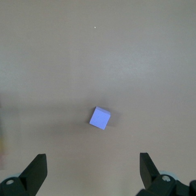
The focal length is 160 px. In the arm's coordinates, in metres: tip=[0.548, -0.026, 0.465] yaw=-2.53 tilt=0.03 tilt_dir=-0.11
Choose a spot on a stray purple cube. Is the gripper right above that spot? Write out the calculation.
Stray purple cube: at (100, 117)
Going straight down, the gripper lands at: (102, 102)
Offset right in the image ~ -0.007 m
Offset up in the image ~ -0.050 m
Image right, in the arm's axes = (cos(yaw), sin(yaw)) = (cos(-2.53), sin(-2.53)) = (-0.819, -0.574)
Image up, in the arm's axes = (-sin(yaw), cos(yaw)) = (0.574, -0.819)
Move = offset right * image right + offset up * image up = -0.007 * (-0.819, -0.574) + (-0.050) * (0.574, -0.819) = (-0.023, 0.045) m
Goal = tip + move = (0.548, -0.026) + (-0.023, 0.045) = (0.525, 0.019) m
Length of the move = sqrt((-0.023)**2 + 0.045**2) = 0.051 m
Lined up (within 0.02 m)? 0.051 >= 0.02, so no
